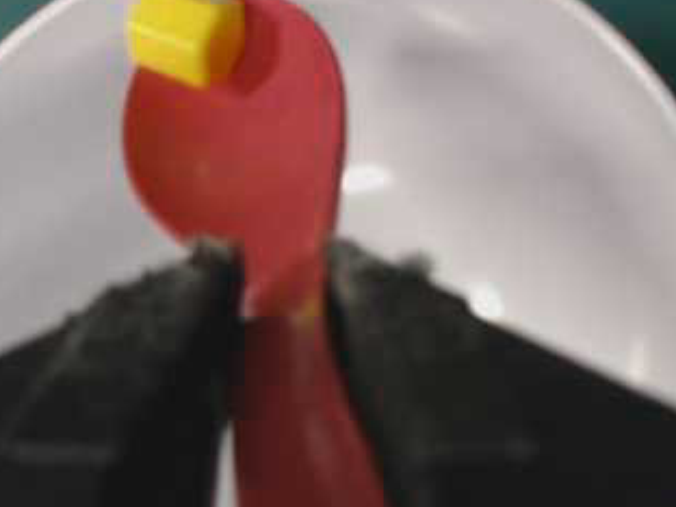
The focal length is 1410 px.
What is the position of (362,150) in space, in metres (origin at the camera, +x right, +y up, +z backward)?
(0.005, 0.021, -0.287)

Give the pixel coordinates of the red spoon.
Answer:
(239, 135)

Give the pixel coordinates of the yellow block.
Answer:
(185, 33)

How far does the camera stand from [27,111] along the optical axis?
27.3cm

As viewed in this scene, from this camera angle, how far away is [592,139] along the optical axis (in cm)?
24.9

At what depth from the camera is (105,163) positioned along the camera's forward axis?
0.940 ft

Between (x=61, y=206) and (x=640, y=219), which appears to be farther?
(x=61, y=206)

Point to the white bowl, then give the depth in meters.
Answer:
(555,172), 0.262 meters

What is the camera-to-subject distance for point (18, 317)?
0.278 meters

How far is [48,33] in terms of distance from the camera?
26.6 cm

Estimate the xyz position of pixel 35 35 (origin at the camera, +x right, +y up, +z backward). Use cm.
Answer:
(-5.7, 4.1, -26.5)

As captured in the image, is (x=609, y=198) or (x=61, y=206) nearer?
(x=609, y=198)

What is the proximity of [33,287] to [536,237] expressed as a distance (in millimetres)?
100

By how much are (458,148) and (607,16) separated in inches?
1.98

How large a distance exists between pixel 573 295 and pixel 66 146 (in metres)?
0.104

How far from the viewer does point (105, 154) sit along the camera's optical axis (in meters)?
0.286

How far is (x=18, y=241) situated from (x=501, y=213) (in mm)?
96

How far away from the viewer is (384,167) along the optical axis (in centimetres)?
28.7

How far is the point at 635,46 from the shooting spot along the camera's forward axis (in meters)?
0.297
